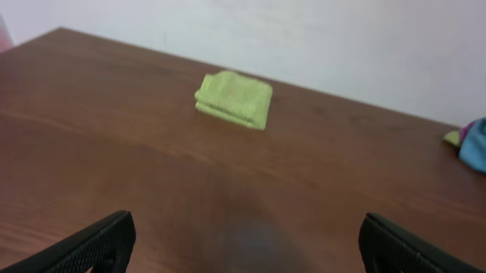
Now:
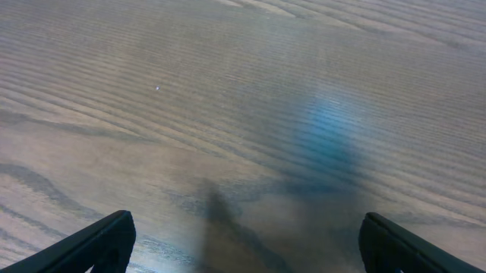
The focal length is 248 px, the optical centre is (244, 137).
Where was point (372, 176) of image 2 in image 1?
out of view
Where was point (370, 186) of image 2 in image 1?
out of view
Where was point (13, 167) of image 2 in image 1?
out of view
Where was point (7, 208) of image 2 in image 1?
out of view
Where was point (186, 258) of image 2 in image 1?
out of view
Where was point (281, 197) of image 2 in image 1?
out of view
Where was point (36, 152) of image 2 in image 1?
out of view
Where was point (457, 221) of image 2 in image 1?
out of view
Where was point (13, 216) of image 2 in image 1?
out of view
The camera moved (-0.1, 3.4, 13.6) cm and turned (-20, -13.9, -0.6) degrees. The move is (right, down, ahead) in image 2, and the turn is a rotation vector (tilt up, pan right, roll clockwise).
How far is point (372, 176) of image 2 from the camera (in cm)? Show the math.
In image 1: out of view, so can't triangulate
Depth ≈ 18.9 cm
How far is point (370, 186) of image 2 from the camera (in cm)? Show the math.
In image 1: out of view, so can't triangulate
Depth ≈ 18.6 cm
